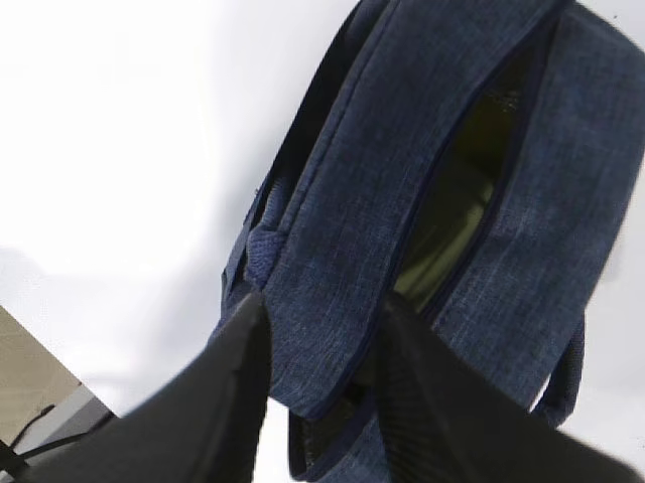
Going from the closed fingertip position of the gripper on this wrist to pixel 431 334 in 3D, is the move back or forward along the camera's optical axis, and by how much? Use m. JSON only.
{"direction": "back", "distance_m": 0.025}

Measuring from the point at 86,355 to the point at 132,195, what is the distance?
13.9 cm

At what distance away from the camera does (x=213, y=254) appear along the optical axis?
15.37 inches

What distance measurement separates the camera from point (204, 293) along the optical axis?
1.287ft

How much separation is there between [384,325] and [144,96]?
1.183 ft

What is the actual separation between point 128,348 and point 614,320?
0.362 metres

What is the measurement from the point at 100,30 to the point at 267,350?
39.1 centimetres

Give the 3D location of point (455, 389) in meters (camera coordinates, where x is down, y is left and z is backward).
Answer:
(0.026, -0.020, -0.078)

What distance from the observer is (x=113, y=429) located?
68mm

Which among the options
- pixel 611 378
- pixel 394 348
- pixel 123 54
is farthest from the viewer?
pixel 123 54

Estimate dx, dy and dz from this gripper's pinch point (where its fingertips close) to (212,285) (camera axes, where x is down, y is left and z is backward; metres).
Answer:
(0.024, 0.088, -0.269)

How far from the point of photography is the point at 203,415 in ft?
0.231

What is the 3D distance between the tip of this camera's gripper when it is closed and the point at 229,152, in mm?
289

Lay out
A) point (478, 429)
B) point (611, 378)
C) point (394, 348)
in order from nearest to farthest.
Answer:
point (478, 429)
point (394, 348)
point (611, 378)

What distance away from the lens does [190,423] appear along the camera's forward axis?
0.068 metres

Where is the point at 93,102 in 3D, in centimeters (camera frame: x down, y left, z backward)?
(-10.0, 19.1, -41.2)

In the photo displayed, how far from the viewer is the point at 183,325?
39.6 cm

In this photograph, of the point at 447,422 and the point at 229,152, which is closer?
the point at 447,422

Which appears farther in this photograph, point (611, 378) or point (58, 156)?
point (58, 156)

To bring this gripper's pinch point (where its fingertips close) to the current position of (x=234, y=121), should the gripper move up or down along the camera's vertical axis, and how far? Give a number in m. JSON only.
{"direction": "up", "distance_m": 0.105}

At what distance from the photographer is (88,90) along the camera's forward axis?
41.3 centimetres

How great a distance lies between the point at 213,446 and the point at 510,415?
41 millimetres

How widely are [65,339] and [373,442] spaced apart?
337mm

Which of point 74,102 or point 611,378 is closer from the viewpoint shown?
point 611,378

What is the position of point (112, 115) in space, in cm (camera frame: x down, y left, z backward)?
(-8.9, 17.4, -40.8)

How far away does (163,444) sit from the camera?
0.206 ft

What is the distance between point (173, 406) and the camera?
2.87 inches
